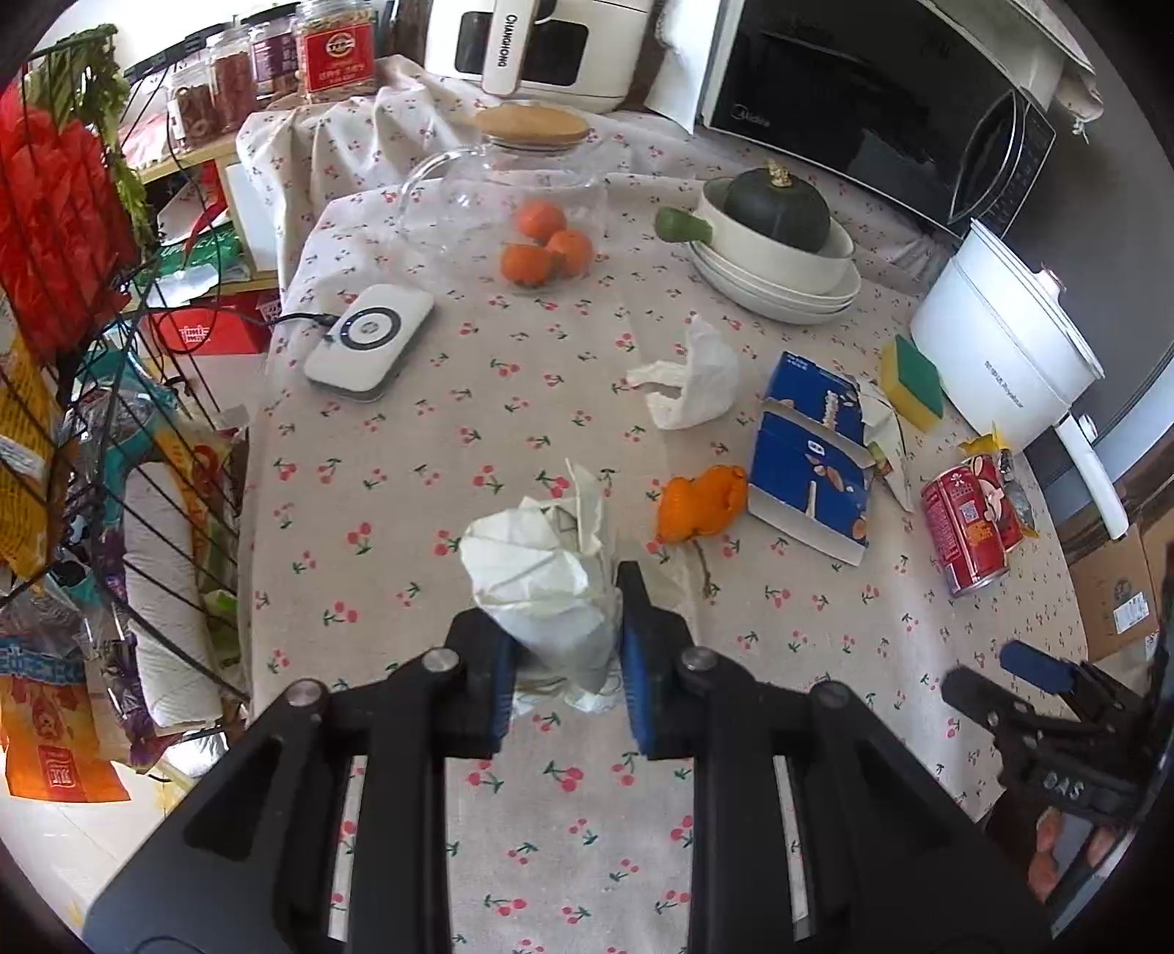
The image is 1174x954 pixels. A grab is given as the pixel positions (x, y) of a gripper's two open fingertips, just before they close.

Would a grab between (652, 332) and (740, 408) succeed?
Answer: Yes

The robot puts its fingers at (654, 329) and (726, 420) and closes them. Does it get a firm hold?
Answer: Yes

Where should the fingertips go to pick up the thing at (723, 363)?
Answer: [[663, 327], [732, 418]]

